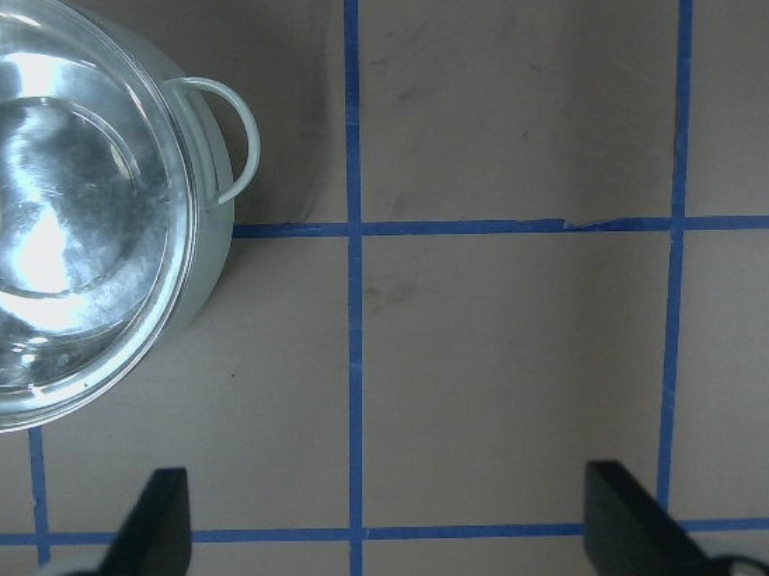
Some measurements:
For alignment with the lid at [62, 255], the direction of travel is left.
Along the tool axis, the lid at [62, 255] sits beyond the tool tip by 9.3 inches.
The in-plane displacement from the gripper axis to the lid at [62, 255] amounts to 6.9 inches to the left and 1.1 inches up.
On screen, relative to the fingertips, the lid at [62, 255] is higher.
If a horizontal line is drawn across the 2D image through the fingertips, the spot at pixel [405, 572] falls below it.
